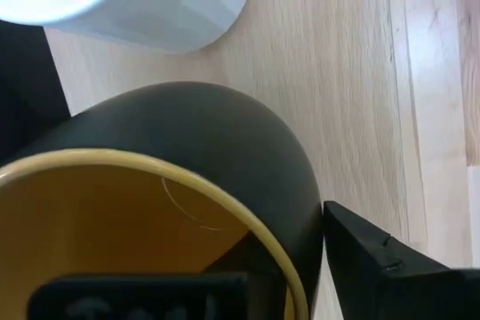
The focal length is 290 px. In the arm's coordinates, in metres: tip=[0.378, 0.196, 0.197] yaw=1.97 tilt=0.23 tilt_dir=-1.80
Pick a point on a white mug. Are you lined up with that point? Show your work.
White mug: pixel (175, 26)
Spot straight below the gripper: (315, 171)
Offset right in the image ≈ -0.051 m
Offset up in the image ≈ 0.068 m
Image right, in the arm's axes = (cos(yaw), sin(yaw)) = (cos(1.97), sin(1.97)) = (-0.389, 0.921)
Image up, in the arm's axes = (-sin(yaw), cos(yaw)) = (-0.921, -0.389)
Move = offset right · image right + offset up · image up = -0.051 · (-0.389, 0.921) + 0.068 · (-0.921, -0.389) = (-0.043, -0.073) m
New position = tip + move = (0.378, 0.196) + (-0.043, -0.073) = (0.335, 0.123) m
Distance to move = √((-0.043)² + (-0.073)²) = 0.085 m
Lined up (within 0.02 m)? 0.085 ≥ 0.02, so no
